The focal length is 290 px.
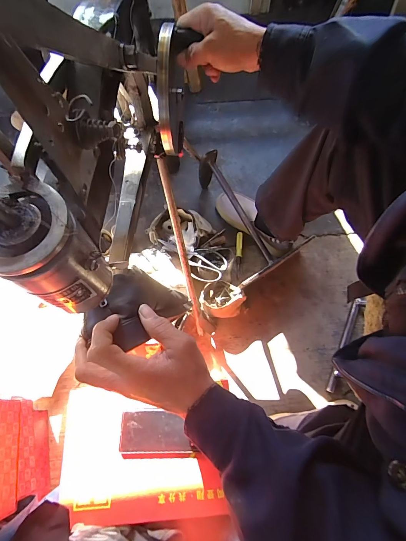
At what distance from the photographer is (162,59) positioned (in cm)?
39.3

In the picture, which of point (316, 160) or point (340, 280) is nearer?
point (316, 160)

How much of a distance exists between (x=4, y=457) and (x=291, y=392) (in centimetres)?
55.3

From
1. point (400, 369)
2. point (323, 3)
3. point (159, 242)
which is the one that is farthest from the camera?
point (323, 3)

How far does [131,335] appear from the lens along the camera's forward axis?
296 mm

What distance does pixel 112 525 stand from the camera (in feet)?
1.536

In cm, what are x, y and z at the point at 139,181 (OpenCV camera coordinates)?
(-8.5, -11.9, 38.4)

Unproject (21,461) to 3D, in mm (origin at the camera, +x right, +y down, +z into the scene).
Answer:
(-318, 334, 501)

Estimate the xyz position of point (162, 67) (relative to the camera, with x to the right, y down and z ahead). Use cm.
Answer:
(-5.6, -27.9, 39.2)

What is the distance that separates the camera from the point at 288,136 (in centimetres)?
99.1

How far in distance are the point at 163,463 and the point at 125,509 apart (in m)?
0.088

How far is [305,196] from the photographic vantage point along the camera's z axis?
55.8cm

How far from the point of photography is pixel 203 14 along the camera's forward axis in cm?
36.6

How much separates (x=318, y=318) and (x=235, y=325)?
8.29 inches

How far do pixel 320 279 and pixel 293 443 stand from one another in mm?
570

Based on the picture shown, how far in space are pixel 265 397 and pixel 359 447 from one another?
0.332 meters

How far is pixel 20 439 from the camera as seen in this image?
515 mm

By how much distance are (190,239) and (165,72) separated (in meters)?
0.396

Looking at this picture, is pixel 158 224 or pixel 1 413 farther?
pixel 158 224

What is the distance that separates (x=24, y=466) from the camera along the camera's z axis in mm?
502

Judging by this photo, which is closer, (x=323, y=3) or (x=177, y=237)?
(x=177, y=237)

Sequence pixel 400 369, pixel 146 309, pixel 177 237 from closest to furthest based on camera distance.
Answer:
pixel 400 369 → pixel 146 309 → pixel 177 237

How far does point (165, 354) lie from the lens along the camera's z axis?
292 millimetres
